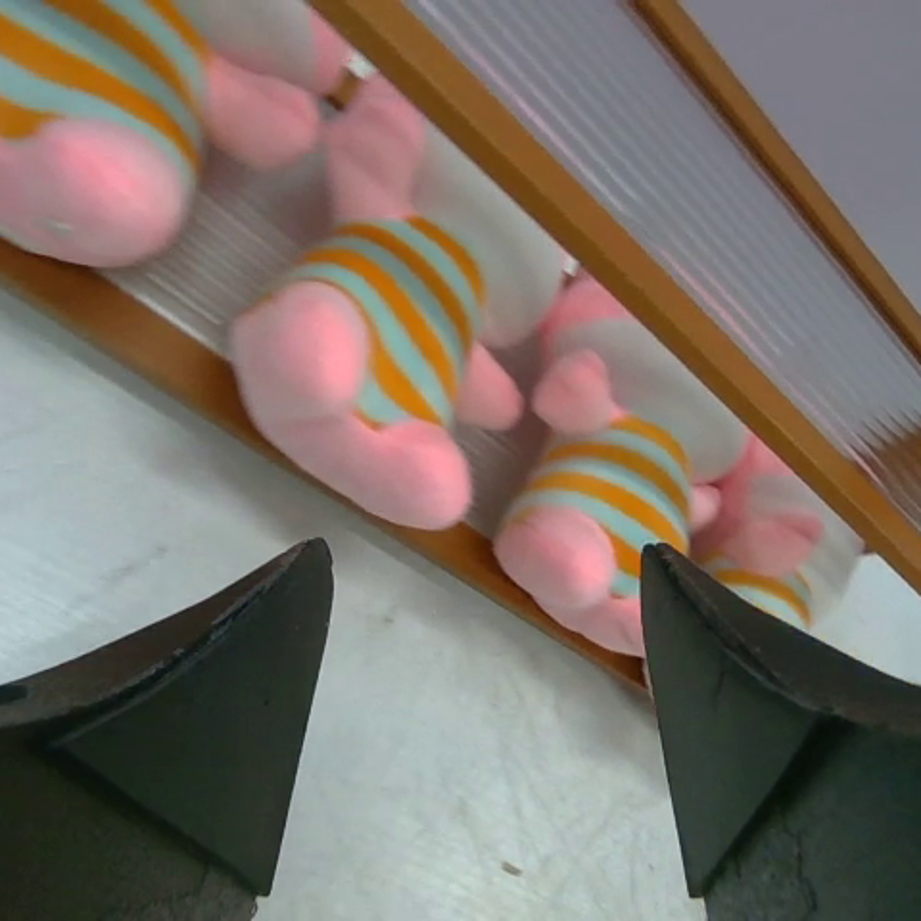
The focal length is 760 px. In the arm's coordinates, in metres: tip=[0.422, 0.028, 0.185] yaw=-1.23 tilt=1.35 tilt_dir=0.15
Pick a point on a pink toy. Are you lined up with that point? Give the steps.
Pink toy: at (361, 359)
Where the gripper would land, going straight down: (202, 652)
Gap right in the picture ≈ 0.003 m
Gap up in the picture ≈ 0.077 m
Picture right, in the arm's axes = (cos(yaw), sin(yaw)) = (cos(-1.23), sin(-1.23)) = (0.334, -0.942)
Picture up, in the arm's axes = (-sin(yaw), cos(yaw)) = (0.942, 0.334)
Move = gap right * picture right + gap up * picture up = 0.003 * (0.334, -0.942) + 0.077 * (0.942, 0.334) = (0.074, 0.023) m
New position = tip + move = (0.422, 0.028) + (0.074, 0.023) = (0.496, 0.051) m
Distance to move = sqrt(0.074^2 + 0.023^2) = 0.077 m
Lined up (within 0.02 m)? 0.077 >= 0.02, so no
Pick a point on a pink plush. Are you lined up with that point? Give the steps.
Pink plush: at (60, 116)
Where the gripper would land, going straight down: (202, 652)
Gap right in the picture ≈ -0.089 m
Gap up in the picture ≈ 0.121 m
Picture right, in the arm's axes = (cos(yaw), sin(yaw)) = (cos(-1.23), sin(-1.23)) = (0.334, -0.942)
Picture up, in the arm's axes = (-sin(yaw), cos(yaw)) = (0.942, 0.334)
Move = gap right * picture right + gap up * picture up = -0.089 * (0.334, -0.942) + 0.121 * (0.942, 0.334) = (0.084, 0.124) m
New position = tip + move = (0.422, 0.028) + (0.084, 0.124) = (0.506, 0.152) m
Distance to move = sqrt(0.084^2 + 0.124^2) = 0.150 m
Lined up (within 0.02 m)? 0.150 >= 0.02, so no
